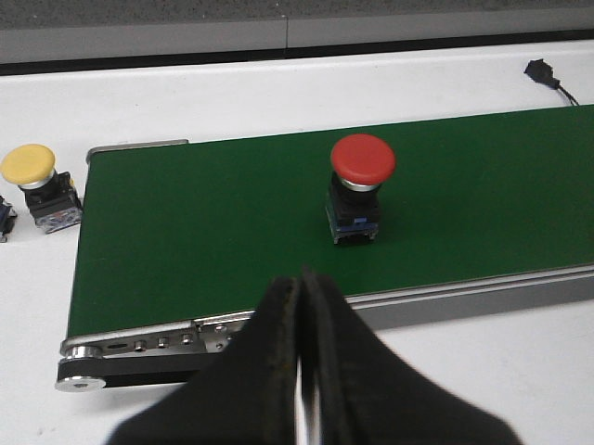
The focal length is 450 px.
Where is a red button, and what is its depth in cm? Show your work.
Pixel: (364, 159)
Endpoints: (333, 149), (393, 169)
Size in the image = √((393 - 333)² + (169 - 149)²) = 63 px
Physical size ≈ 3.7 cm
Distance = focal length · physical size / size in the image = 450 · 3.7 / 63 = 26.4 cm
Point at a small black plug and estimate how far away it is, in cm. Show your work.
Pixel: (539, 71)
Endpoints: (529, 62), (558, 87)
Size in the image = √((558 - 529)² + (87 - 62)²) = 38 px
Physical size ≈ 4.3 cm
Distance = focal length · physical size / size in the image = 450 · 4.3 / 38 = 50.9 cm
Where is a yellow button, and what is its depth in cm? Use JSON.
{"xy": [28, 164], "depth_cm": 34.5}
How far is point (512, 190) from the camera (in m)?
0.35
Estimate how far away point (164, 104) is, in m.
0.49
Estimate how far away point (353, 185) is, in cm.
26.9
